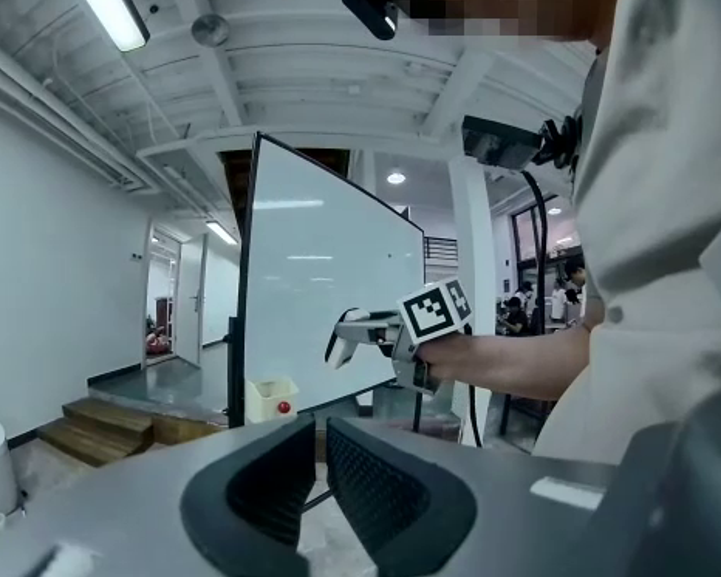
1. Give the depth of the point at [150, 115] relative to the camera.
Around 130.1 centimeters
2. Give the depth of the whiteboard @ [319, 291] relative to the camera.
Around 78.8 centimeters
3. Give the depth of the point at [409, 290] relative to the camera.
Around 133.9 centimeters
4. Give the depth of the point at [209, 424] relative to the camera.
Around 136.0 centimeters
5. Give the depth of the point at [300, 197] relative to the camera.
Around 74.2 centimeters
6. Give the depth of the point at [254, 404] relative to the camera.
Around 50.1 centimeters
